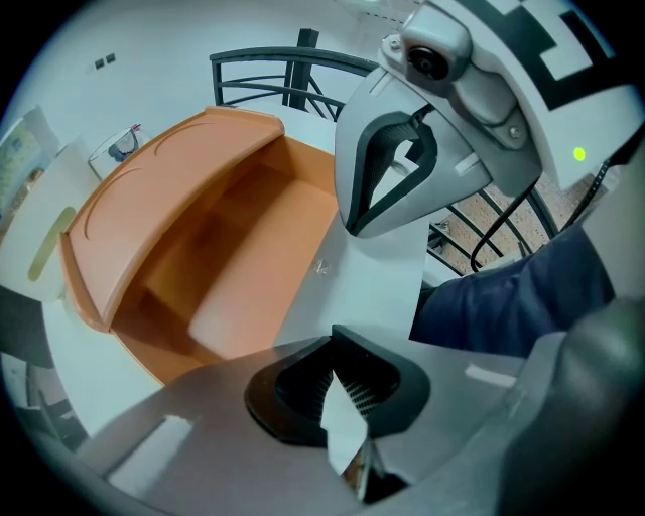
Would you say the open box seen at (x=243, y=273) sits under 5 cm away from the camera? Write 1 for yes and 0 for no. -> 0
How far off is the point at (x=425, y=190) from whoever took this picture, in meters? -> approximately 0.075 m
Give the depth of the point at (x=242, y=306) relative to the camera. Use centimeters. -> approximately 11.9 cm
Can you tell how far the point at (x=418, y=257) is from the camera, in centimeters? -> approximately 19.9 cm
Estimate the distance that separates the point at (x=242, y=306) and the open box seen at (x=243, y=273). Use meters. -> approximately 0.031 m
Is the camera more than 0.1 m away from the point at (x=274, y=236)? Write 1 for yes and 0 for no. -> 1
